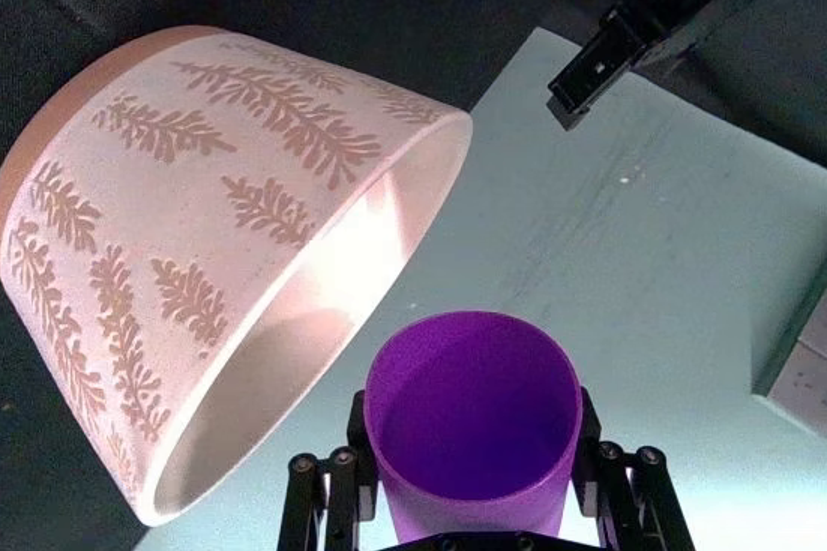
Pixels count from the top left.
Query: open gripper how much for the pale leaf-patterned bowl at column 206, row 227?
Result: 10 centimetres.
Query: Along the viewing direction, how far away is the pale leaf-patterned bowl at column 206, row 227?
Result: 11 centimetres.
